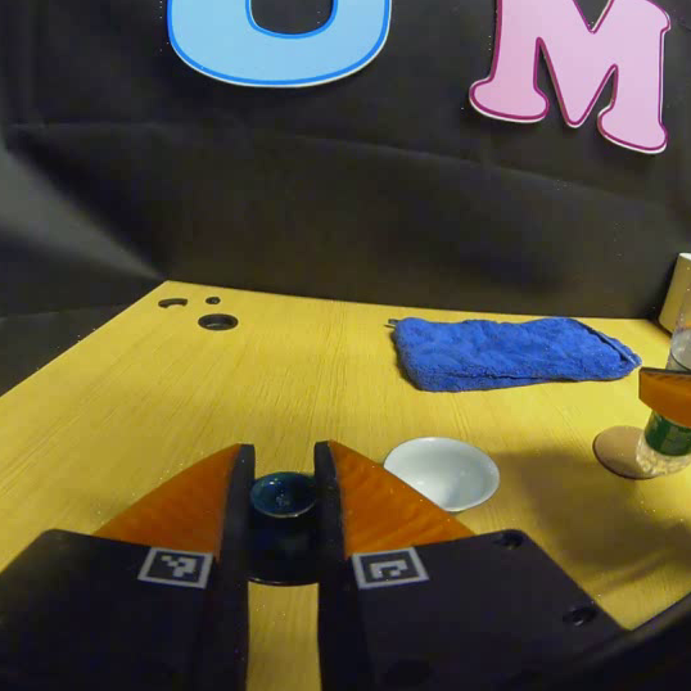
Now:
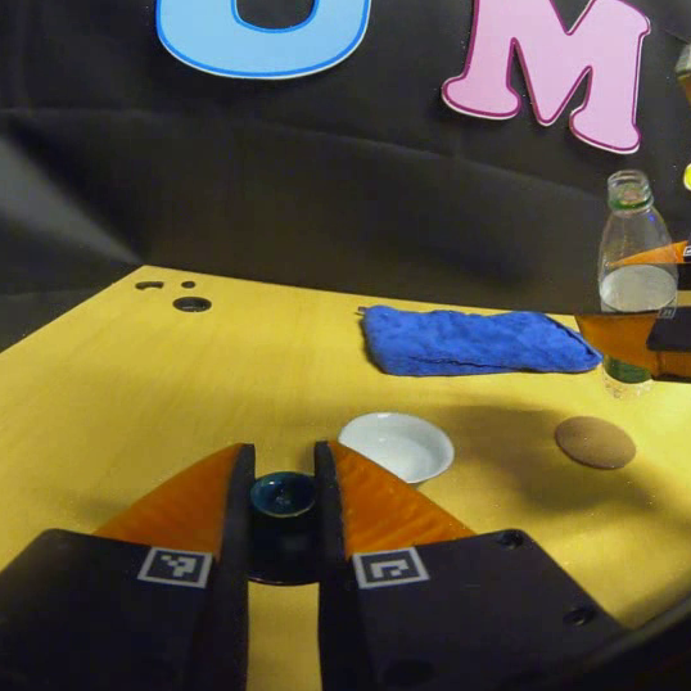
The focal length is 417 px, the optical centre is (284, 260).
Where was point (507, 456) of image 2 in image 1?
[550, 476]
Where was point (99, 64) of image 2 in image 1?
[111, 76]
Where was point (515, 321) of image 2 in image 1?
[548, 328]
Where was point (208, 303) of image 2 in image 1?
[235, 320]
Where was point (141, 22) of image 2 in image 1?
[152, 31]
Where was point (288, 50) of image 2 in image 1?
[308, 56]
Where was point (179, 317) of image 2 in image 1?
[205, 336]
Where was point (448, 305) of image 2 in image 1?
[479, 313]
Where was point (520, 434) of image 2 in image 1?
[561, 451]
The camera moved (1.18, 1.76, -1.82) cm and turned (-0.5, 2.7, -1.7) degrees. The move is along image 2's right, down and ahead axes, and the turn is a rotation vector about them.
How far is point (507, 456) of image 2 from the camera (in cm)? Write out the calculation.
In image 1: (550, 476)
Lens distortion: too large to triangulate
Depth ≈ 28.5 cm
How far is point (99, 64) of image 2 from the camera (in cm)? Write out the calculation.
In image 1: (111, 76)
Lens distortion: too large to triangulate
Depth ≈ 52.2 cm
